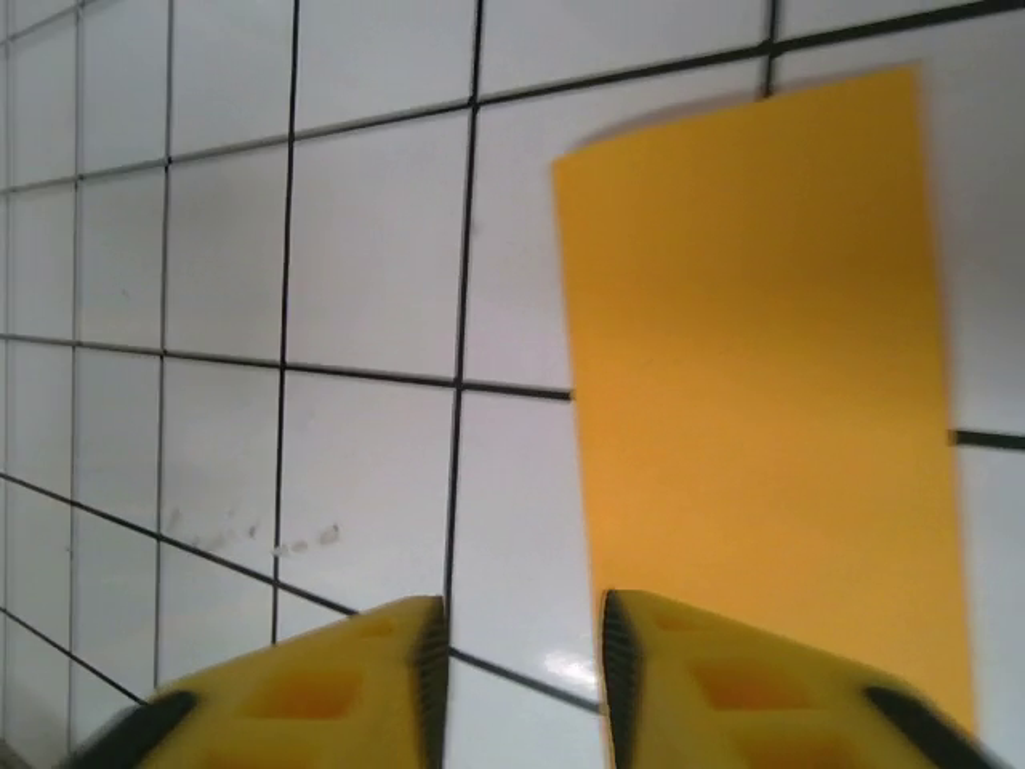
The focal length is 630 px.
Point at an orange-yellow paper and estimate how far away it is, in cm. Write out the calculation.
Pixel: (753, 289)
Opposite edges: (578, 430), (945, 397)
Size in the image = sqrt((945 - 578)^2 + (430 - 397)^2) = 368 px
True size ≈ 9.9 cm
Depth = focal length * true size / size in the image = 630 * 9.9 / 368 = 16.9 cm
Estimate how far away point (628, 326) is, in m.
0.19
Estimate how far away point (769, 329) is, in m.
0.17
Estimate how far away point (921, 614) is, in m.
0.15
